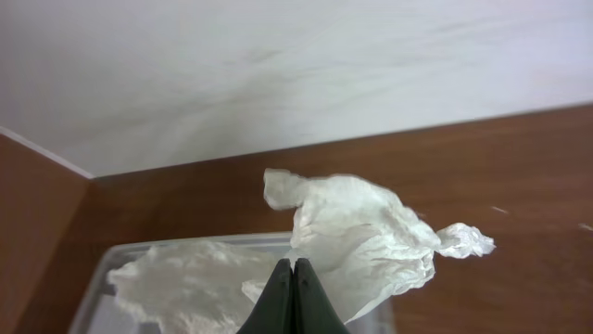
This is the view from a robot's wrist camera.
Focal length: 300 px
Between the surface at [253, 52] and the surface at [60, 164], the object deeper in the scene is the surface at [60, 164].
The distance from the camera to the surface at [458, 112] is 38.4 cm.
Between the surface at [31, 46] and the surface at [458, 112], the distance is 54.7 cm.
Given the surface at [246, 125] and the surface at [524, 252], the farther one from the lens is the surface at [246, 125].
